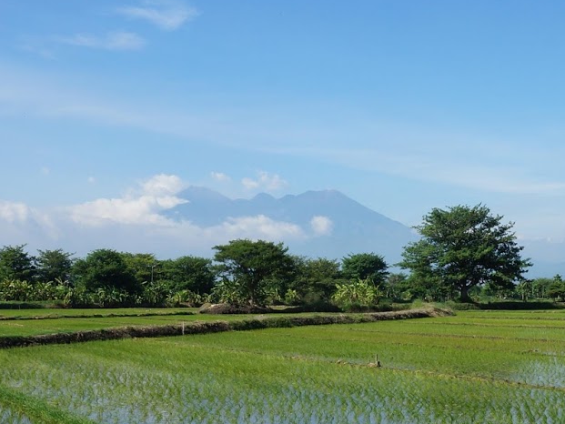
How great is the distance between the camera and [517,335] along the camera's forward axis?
26338 millimetres

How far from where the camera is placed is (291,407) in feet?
41.4

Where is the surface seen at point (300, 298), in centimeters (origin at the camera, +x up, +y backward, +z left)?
(-625, -5249, -139)

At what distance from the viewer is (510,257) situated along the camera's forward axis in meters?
58.6

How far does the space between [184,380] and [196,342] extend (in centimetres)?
1043

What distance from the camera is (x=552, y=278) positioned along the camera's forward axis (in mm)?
75306

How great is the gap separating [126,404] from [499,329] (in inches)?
789

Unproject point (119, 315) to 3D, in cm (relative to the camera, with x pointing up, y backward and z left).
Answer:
(-540, -3908, 804)

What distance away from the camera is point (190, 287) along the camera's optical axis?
59385mm

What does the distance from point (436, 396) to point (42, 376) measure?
30.1ft

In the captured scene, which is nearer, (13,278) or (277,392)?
(277,392)

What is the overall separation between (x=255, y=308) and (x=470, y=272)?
19517 millimetres

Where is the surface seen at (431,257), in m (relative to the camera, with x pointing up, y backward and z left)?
(-3.71, -59.67, -12.35)

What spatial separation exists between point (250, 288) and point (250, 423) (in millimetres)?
39698

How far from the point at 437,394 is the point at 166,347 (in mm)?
12922

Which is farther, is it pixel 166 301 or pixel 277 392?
pixel 166 301

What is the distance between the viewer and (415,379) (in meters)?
15.6

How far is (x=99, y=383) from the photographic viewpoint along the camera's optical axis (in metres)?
16.0

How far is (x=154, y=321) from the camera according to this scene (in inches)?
1297

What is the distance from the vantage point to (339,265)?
2975 inches
